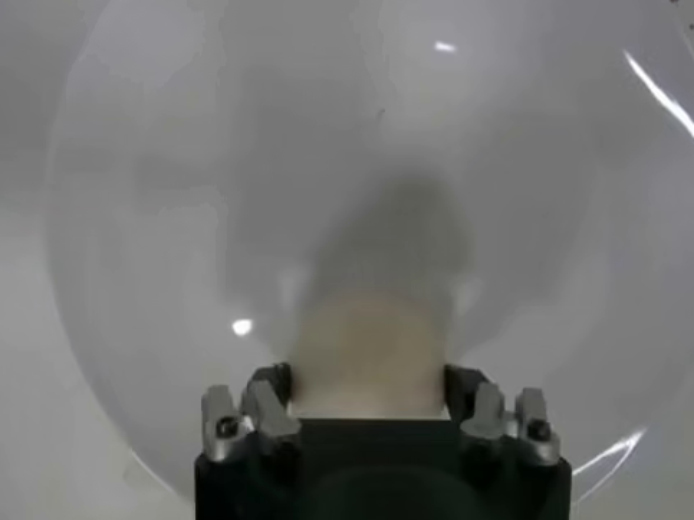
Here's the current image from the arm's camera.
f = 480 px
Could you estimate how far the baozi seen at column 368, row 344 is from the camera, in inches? About 8.4in.
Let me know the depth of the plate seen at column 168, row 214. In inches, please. About 8.9in.
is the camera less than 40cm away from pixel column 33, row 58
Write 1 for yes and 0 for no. 1
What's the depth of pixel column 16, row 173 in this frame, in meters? About 0.230m.
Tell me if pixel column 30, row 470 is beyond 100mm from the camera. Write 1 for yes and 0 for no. 1
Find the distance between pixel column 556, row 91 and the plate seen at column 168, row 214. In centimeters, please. About 19.8cm.
